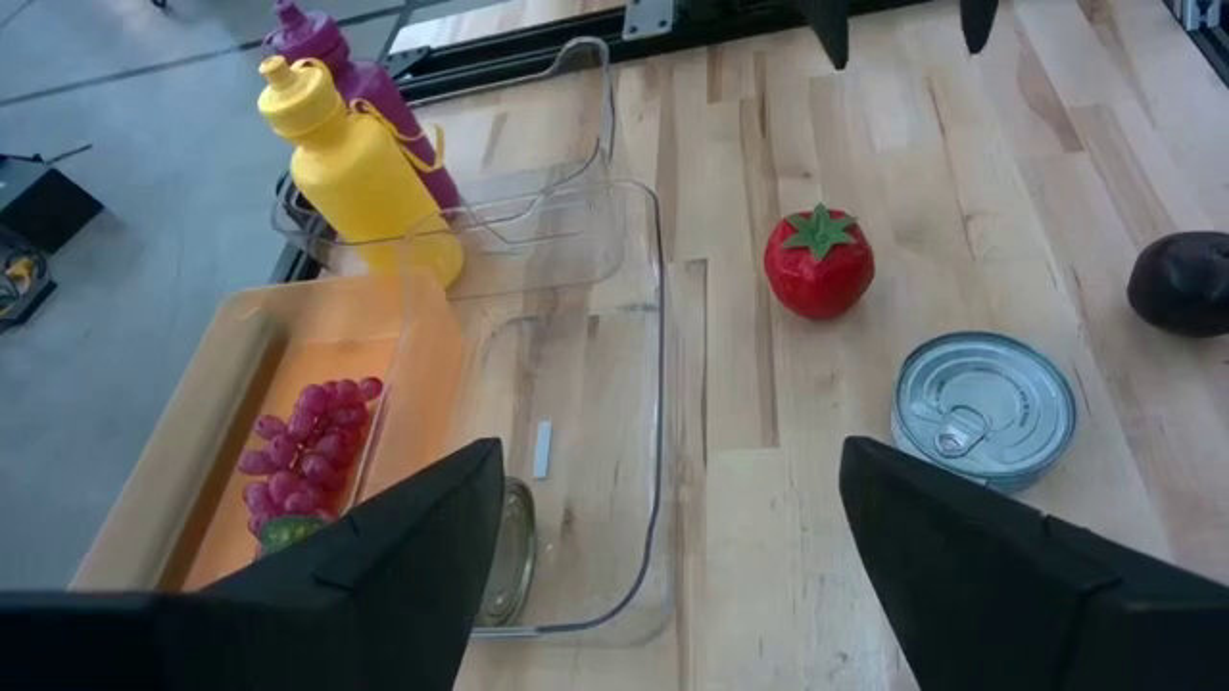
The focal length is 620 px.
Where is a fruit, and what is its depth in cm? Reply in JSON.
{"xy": [817, 250], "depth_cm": 36.7}
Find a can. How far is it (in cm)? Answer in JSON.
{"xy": [984, 404], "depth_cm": 32.3}
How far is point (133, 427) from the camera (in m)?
1.825
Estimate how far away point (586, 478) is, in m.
0.390
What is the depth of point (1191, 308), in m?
0.318
